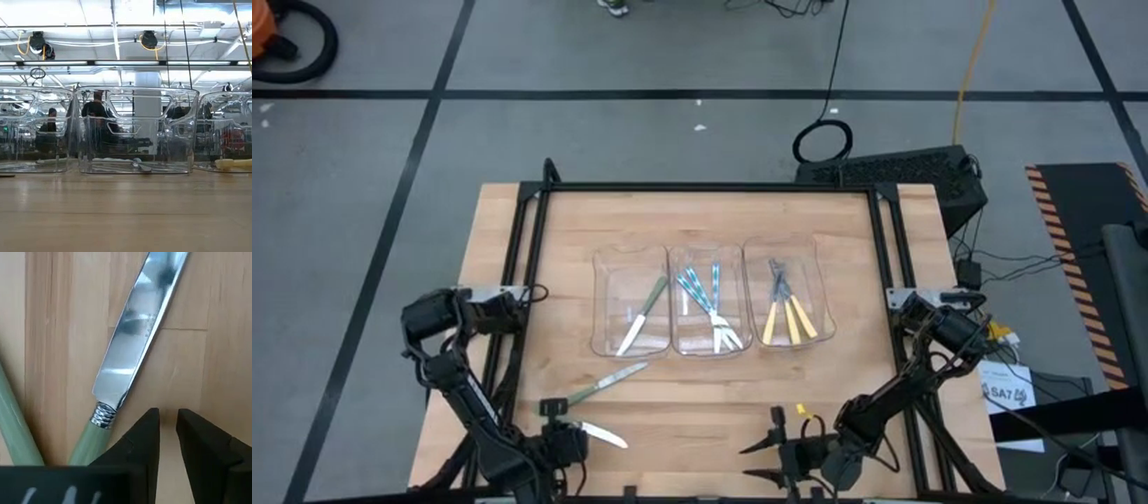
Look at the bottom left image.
distance left right from fingers to the ferrule located at (x=104, y=414) (cm)? Leave out the unit. Positive means right.

-2.7

Identify whether the end effector should move up or down in the wrist image to point at the ferrule located at (x=104, y=414).

up

